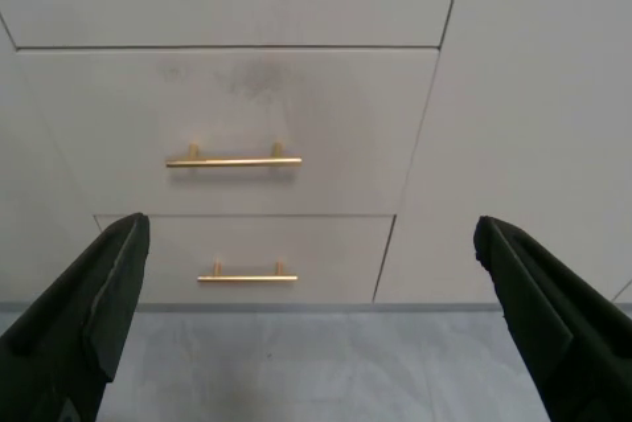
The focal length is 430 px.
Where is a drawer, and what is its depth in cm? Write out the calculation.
Location: (328, 101)
Opposite edges: (52, 131), (417, 131)
Size in pixels = 417 - 52 = 365 px
Real size: about 38.7 cm
Distance from the camera = focal length * real size / size in pixels = 430 * 38.7 / 365 = 45.6 cm
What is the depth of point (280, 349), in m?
0.767
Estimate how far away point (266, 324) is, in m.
0.798
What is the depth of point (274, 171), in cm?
49.6
